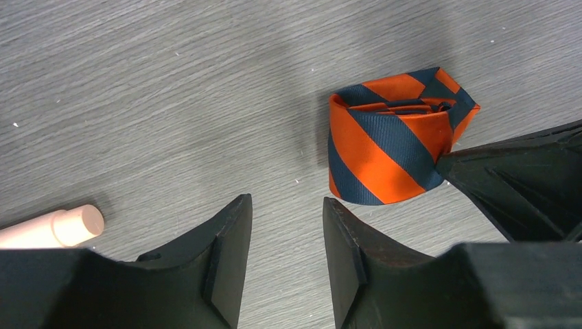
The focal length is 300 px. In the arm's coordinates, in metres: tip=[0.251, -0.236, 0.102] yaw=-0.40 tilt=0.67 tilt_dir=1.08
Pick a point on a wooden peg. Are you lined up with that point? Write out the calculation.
Wooden peg: at (51, 228)
Where the gripper would land if it went straight down: (277, 166)
Gap right in the image ≈ -0.160 m
Gap up in the image ≈ -0.038 m
Image right, in the arm's axes = (cos(yaw), sin(yaw)) = (cos(-0.40), sin(-0.40)) = (0.921, -0.389)
Image up, in the arm's axes = (-sin(yaw), cos(yaw)) = (0.389, 0.921)
Move = gap right × image right + gap up × image up = -0.160 × (0.921, -0.389) + (-0.038) × (0.389, 0.921) = (-0.162, 0.027) m
New position = tip + move = (0.251, -0.236) + (-0.162, 0.027) = (0.089, -0.209) m
Length of the move = √((-0.162)² + 0.027²) = 0.164 m
Lined up (within 0.02 m)? 0.164 ≥ 0.02, so no
